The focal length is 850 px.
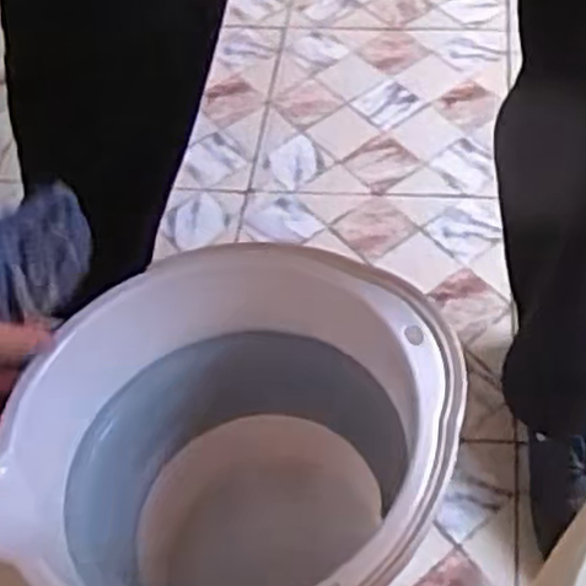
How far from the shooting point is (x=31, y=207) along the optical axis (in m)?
0.57

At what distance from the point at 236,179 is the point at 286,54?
0.22 meters

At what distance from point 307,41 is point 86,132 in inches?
21.53

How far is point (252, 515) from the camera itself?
0.71 m

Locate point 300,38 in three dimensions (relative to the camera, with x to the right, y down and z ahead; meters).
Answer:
(0.012, -0.344, 1.146)

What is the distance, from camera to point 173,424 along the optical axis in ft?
2.23

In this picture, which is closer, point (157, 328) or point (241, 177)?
point (157, 328)

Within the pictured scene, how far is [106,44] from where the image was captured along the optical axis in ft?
2.05

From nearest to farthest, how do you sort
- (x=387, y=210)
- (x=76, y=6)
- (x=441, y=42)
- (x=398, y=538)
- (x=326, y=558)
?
(x=398, y=538), (x=76, y=6), (x=326, y=558), (x=387, y=210), (x=441, y=42)

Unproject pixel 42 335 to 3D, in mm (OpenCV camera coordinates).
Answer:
(-157, 27, 567)

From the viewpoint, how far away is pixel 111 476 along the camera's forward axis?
642 mm

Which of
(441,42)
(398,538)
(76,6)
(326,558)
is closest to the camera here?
(398,538)

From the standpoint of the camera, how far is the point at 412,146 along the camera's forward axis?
99.7cm

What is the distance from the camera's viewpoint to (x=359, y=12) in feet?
3.81

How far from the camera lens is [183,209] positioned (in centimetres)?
97.7

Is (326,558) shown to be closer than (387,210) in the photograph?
Yes

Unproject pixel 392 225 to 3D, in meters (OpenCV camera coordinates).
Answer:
(0.112, -0.076, 0.940)

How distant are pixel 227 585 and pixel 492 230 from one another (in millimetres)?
457

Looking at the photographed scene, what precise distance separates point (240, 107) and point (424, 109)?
23.0cm

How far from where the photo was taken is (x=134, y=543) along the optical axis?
0.66 meters

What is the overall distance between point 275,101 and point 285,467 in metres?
0.52

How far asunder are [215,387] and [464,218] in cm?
37.3

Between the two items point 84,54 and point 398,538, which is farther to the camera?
point 84,54
